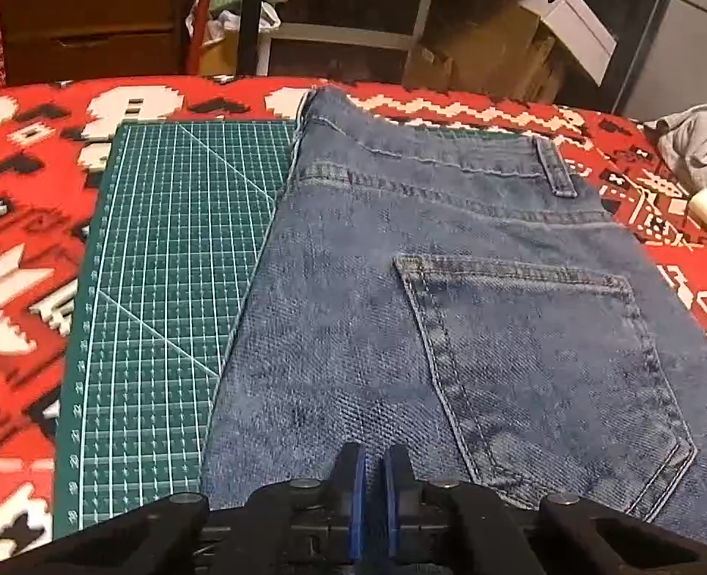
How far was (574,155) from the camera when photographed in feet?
1.317

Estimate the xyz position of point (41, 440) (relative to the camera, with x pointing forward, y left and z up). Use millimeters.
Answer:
(160, 108, -50)

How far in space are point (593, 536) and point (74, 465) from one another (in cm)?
15.3

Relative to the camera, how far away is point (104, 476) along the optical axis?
154mm

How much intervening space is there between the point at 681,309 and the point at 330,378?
0.184 metres

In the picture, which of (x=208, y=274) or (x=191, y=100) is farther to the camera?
(x=191, y=100)

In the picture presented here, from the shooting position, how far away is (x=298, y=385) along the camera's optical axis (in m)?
0.169

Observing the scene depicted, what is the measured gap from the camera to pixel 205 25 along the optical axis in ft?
3.539

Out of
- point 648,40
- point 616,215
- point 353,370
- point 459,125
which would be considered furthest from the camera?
point 648,40

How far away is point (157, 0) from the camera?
3.520 ft

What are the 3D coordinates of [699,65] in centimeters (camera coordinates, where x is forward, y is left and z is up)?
(115.4, -90.6, 61.5)

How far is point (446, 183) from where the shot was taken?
0.270m

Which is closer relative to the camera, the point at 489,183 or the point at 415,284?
the point at 415,284

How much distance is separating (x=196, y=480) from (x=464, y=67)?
4.521 feet

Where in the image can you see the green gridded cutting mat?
(157, 277)

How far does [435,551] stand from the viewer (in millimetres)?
98

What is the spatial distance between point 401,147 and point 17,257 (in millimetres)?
202

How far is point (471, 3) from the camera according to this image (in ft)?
4.285
